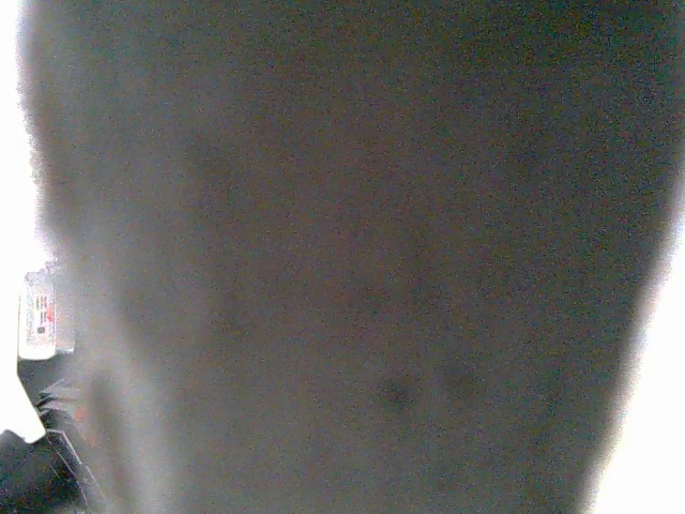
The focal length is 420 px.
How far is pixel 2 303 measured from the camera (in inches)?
7.70
